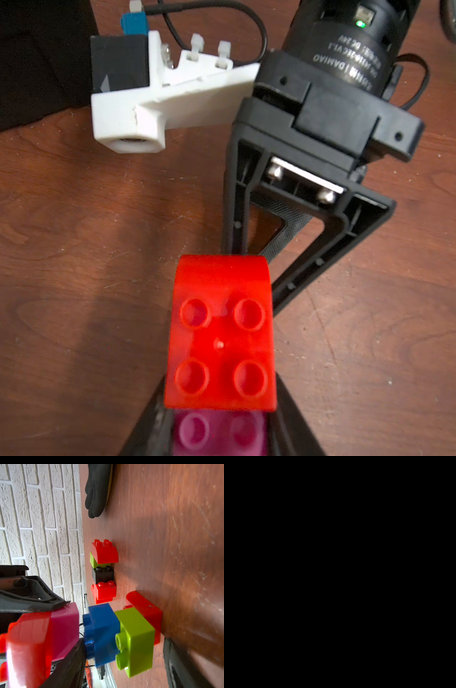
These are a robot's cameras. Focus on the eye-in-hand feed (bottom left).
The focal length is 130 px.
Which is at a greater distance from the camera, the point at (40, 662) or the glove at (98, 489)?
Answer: the glove at (98, 489)
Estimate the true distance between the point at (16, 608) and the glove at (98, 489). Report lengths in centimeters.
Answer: I'd say 16.2 centimeters.
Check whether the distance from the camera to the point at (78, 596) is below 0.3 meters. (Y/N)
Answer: N
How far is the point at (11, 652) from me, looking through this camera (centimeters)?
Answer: Roughly 8.0 centimeters from the viewpoint.
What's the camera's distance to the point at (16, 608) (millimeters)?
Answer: The camera is 115 millimeters from the point at (16, 608).
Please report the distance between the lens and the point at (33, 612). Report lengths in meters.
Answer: Maybe 0.113 meters.
